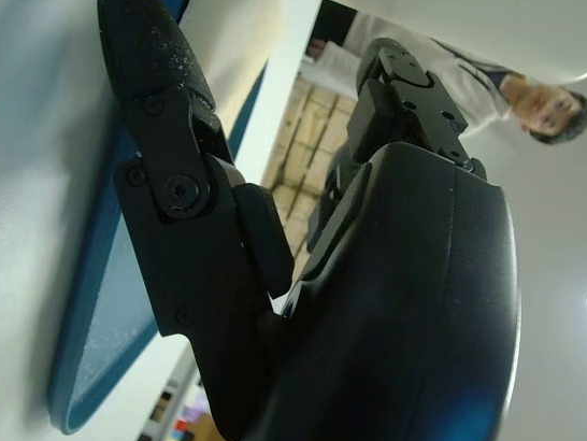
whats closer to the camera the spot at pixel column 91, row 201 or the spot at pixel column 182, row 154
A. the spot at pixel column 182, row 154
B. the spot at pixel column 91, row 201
A
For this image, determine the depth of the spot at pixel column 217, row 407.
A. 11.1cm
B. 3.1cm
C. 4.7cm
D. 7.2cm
D
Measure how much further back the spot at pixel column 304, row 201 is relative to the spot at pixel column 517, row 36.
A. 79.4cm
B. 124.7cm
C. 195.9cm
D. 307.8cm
D
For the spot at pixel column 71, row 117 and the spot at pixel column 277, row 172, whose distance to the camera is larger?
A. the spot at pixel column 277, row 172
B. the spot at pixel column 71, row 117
A
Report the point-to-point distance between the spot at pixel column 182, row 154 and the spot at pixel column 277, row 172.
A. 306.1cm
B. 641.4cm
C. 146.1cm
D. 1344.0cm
A
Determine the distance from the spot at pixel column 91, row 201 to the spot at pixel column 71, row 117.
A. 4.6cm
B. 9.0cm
A
